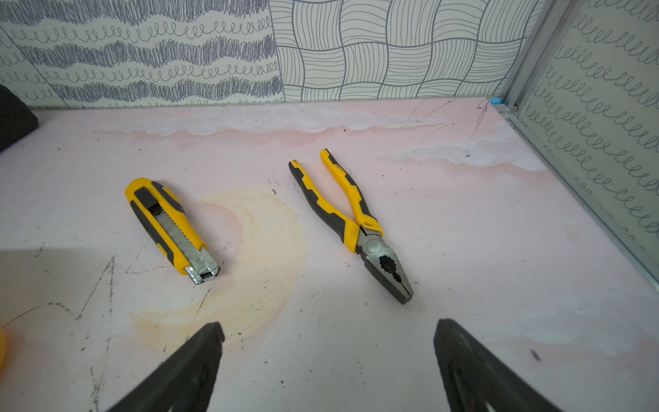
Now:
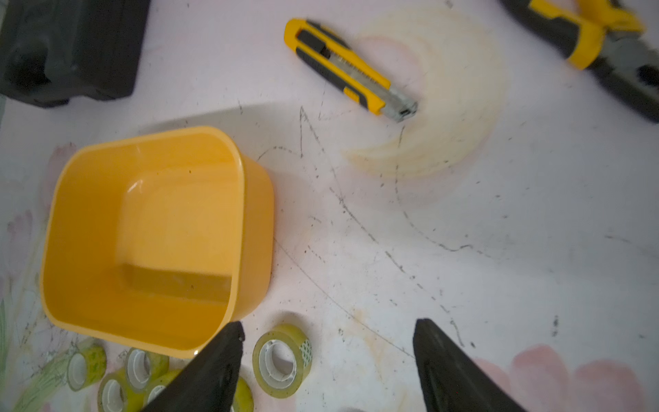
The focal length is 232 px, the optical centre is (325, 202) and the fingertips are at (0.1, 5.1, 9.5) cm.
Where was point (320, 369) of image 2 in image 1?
out of view
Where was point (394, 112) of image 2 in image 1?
[196, 273]
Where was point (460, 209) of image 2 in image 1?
[240, 401]
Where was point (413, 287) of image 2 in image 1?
out of view
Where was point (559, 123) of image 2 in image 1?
[340, 297]
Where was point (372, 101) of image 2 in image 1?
[178, 260]
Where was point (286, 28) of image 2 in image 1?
[130, 184]
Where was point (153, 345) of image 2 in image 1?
out of view
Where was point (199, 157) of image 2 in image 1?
out of view
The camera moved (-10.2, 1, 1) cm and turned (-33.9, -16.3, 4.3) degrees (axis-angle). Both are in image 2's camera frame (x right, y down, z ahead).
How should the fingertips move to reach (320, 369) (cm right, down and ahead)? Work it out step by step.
In image 1: out of view, so can't triangulate
Estimated depth ≈ 19.8 cm
Right of the camera ≈ -0.5 cm
Down from the camera ≈ 13.3 cm
From the fingertips = (right, down, depth) - fingertips = (-0.5, 13.3, 19.8) - (0.1, 5.1, 9.5) = (-0.6, 8.2, 10.3) cm
Between the fingers? no
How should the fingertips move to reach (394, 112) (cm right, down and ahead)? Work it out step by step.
In image 1: (196, 273)
Lens distortion: small
Without the rotation = (196, 273) rotated by (33.9, 16.3, -4.3) degrees = (274, 137)
Disparity in x = 274 - 394 = -120 px
Pixels from centre = 274 - 325 = -51 px
Depth = (focal length · move right - pixels from centre · move ahead) / disparity = (232 · (-10.2) - (-51) · 1) / (-120) = (-2366.4 - (-51)) / (-120) = -2315.4 / (-120) = 19.3 cm
Right of the camera ≈ 5.7 cm
Down from the camera ≈ -7.0 cm
From the fingertips = (right, down, depth) - fingertips = (5.7, -7.0, 19.3) - (0.1, 5.1, 9.5) = (5.6, -12.1, 9.8) cm
Between the fingers? no
